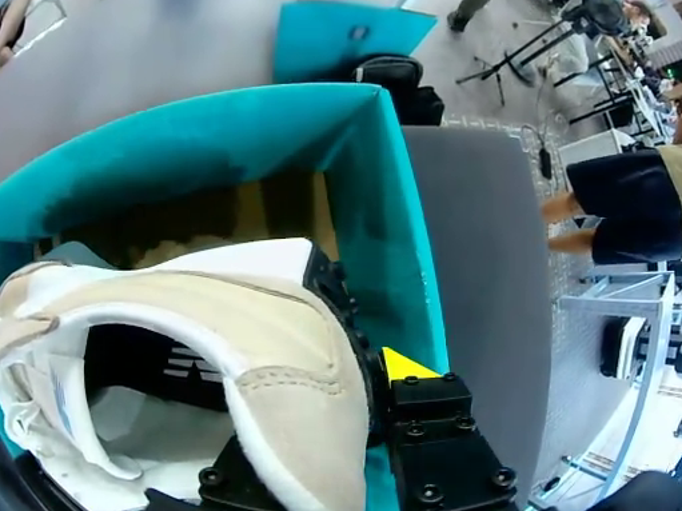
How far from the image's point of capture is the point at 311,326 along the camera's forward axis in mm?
82

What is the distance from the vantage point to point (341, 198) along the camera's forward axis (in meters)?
0.220

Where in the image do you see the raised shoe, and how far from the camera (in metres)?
[234,360], 0.063 metres

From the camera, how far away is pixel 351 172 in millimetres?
186

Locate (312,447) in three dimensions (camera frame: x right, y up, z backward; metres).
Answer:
(-0.007, -0.046, -0.056)

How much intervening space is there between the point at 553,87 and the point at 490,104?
1111 millimetres

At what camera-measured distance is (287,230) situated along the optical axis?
0.245m

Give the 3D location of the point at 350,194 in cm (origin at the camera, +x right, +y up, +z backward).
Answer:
(0.6, 4.4, -19.7)

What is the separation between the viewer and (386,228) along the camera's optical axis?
155 millimetres

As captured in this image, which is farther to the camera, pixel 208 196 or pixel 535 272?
pixel 535 272

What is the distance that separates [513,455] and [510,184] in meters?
0.462

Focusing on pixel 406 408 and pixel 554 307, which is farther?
pixel 554 307

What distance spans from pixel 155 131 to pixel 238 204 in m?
0.122

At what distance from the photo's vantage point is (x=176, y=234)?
8.68 inches

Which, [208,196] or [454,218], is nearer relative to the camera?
[208,196]

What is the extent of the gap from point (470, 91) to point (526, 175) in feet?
4.341

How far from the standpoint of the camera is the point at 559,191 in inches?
57.35

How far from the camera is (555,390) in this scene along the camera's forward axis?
1414 millimetres
